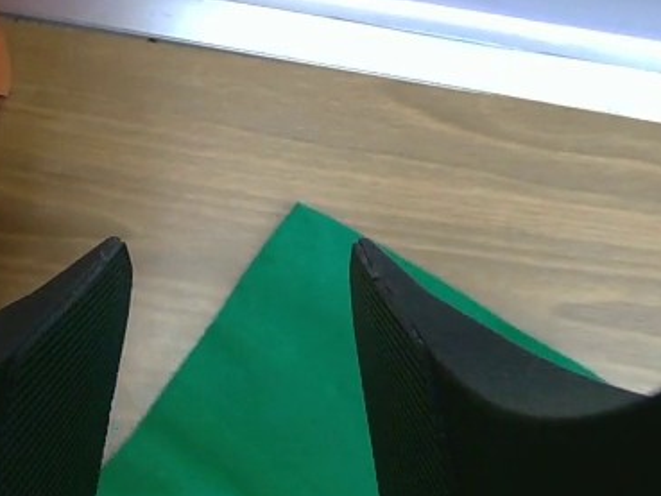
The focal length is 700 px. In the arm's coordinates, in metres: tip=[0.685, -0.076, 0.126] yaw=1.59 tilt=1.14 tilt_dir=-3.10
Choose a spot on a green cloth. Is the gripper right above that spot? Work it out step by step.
Green cloth: at (244, 484)
Going straight down, the gripper lands at: (263, 294)
Offset right in the image: about -0.007 m
Offset up in the image: about -0.060 m
Image right, in the arm's axes = (cos(yaw), sin(yaw)) = (cos(1.59), sin(1.59)) = (-0.019, 1.000)
Image up, in the arm's axes = (-sin(yaw), cos(yaw)) = (-1.000, -0.019)
Move = offset right * image right + offset up * image up = -0.007 * (-0.019, 1.000) + (-0.060) * (-1.000, -0.019) = (0.060, -0.006) m
Target = tip + move = (0.685, -0.076) + (0.060, -0.006) = (0.745, -0.082) m
Length of the move = sqrt(0.060^2 + (-0.006)^2) = 0.060 m
Lined up (within 0.02 m)? 0.060 >= 0.02, so no
